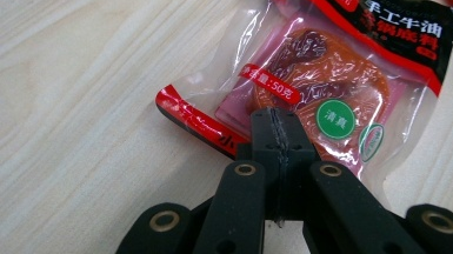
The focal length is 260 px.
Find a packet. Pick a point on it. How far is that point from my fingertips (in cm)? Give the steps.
Where the fingertips would meet: pixel (271, 130), depth: about 11.4 cm
Packet: pixel (333, 53), depth: about 11.6 cm
Forward = object depth - fingertip depth = 11.6 - 11.4 = 0.2 cm
Right of the fingertips: about 2.9 cm
Down from the fingertips: about -3.5 cm
Distance = sqrt(forward^2 + right^2 + down^2) = sqrt(0.2^2 + 2.9^2 + (-3.5)^2) = 4.5 cm
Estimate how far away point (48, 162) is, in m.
0.114
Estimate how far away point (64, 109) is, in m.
0.122
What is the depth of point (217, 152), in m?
0.123
